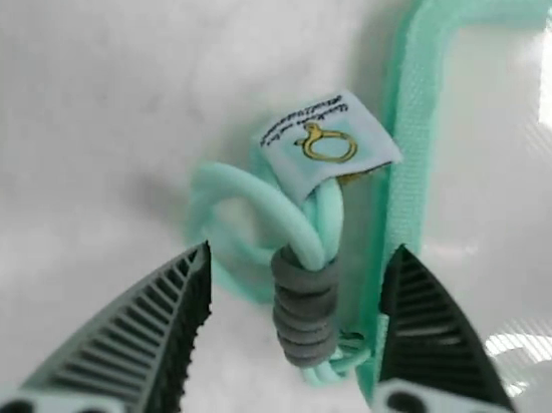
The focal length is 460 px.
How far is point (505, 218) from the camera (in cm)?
13.2
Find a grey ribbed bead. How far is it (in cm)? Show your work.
Location: (306, 308)
Edge pixels: (273, 308), (336, 308)
Size in the image = 336 - 273 = 63 px
True size ≈ 1.4 cm
Distance from the camera = focal length * true size / size in the image = 460 * 1.4 / 63 = 10.2 cm
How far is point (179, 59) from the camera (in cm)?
11.5
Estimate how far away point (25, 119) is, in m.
0.118
